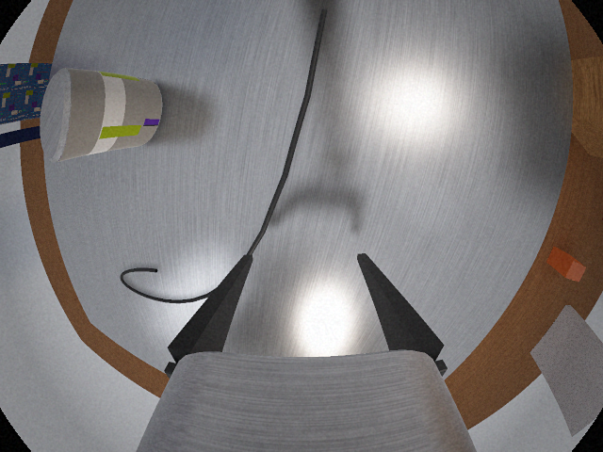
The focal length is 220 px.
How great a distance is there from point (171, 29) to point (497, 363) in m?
2.807

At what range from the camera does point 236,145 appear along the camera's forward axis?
17.2 centimetres

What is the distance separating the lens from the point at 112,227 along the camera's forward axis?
230 millimetres

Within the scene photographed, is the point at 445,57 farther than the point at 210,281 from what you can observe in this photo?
No

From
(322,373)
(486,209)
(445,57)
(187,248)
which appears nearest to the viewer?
(322,373)

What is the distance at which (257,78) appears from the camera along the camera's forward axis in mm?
149

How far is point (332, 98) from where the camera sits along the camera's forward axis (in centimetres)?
14.9

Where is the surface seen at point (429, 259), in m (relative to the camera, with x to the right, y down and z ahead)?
(0.124, 0.033, 0.187)

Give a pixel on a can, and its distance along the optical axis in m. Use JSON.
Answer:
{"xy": [102, 115], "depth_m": 0.098}

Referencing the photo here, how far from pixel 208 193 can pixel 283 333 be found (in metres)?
0.184

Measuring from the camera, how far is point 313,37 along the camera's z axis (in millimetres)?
130

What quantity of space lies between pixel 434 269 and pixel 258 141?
205 mm

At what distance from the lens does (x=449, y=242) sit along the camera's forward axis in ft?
0.582

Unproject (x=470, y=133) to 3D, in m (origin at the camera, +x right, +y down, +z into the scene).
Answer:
(0.147, -0.081, 0.139)

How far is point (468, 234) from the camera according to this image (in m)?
0.172

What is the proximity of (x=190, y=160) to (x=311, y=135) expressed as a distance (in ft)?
0.374

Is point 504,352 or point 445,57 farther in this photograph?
point 504,352

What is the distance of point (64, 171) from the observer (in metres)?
0.213
